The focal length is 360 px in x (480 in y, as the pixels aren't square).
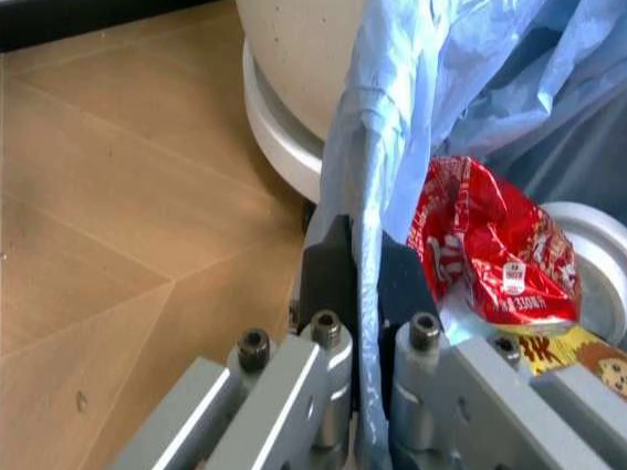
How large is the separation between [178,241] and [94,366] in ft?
0.477

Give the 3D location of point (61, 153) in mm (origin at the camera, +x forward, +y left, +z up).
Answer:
(532, 370, 90)

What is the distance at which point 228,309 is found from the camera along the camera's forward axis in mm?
450

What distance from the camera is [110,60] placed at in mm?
617

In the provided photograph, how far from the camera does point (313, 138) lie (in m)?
0.427

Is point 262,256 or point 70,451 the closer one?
point 70,451

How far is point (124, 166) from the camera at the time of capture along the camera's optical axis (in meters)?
0.528

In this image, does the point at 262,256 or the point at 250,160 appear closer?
the point at 262,256

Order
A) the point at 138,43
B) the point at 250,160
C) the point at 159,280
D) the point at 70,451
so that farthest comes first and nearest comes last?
1. the point at 138,43
2. the point at 250,160
3. the point at 159,280
4. the point at 70,451

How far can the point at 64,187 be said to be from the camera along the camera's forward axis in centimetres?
50.8

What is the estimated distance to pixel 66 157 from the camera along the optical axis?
53.0 cm

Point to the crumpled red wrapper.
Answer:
(493,244)

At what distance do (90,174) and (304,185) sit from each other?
32.1cm

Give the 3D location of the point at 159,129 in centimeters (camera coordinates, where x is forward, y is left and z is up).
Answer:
(56.1, 23.9, 12.2)

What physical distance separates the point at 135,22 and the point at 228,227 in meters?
0.387

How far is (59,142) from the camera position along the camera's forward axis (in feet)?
1.772

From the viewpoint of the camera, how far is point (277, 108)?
45.0 centimetres

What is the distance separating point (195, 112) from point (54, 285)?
269 millimetres
